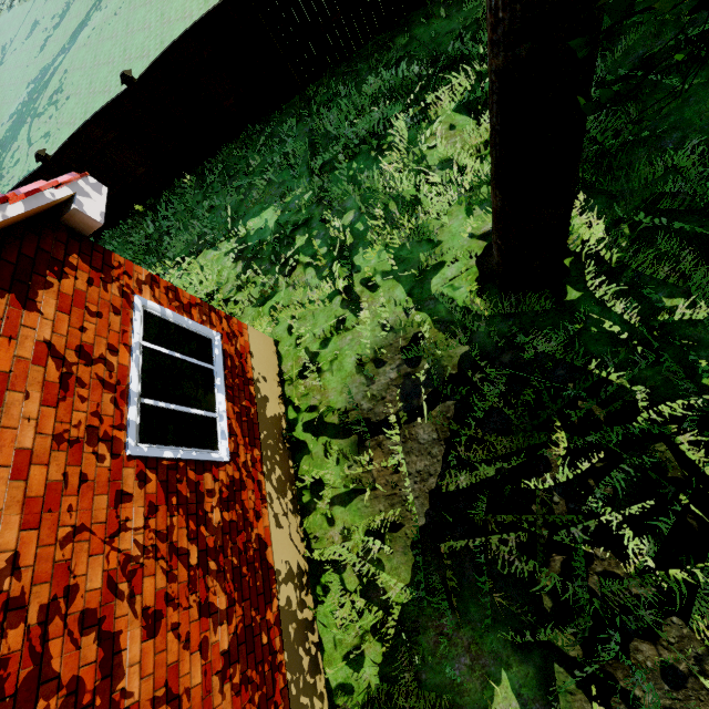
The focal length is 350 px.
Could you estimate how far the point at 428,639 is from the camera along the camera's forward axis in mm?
4426

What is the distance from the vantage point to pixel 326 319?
6.67m

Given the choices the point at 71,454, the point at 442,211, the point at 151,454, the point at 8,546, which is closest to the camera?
the point at 8,546

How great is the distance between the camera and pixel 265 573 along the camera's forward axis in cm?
460

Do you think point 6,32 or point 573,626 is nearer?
point 573,626

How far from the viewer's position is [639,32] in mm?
5641

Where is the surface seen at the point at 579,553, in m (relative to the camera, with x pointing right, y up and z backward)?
(2.53, -2.23, -3.98)

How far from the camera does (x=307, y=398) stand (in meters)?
6.32

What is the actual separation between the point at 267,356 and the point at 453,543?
14.1ft

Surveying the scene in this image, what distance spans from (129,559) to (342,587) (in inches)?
118

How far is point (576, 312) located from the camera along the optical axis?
15.4 ft

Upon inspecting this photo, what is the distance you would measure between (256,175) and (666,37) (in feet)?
26.7

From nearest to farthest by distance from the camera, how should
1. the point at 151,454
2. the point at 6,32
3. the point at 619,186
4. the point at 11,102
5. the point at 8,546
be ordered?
the point at 8,546 < the point at 151,454 < the point at 619,186 < the point at 11,102 < the point at 6,32

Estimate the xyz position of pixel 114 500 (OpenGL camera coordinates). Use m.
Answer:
(-2.25, -1.36, -3.32)

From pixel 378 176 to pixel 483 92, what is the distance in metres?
2.45

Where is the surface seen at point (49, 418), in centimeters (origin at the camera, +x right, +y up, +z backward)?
(-267, -56, -310)

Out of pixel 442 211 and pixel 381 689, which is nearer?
pixel 381 689

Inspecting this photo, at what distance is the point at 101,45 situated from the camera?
1898 cm

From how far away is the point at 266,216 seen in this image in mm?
8398

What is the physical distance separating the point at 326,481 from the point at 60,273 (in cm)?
436

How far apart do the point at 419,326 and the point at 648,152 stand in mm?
4075

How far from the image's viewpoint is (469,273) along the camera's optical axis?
18.7ft

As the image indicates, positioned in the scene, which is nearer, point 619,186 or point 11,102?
point 619,186
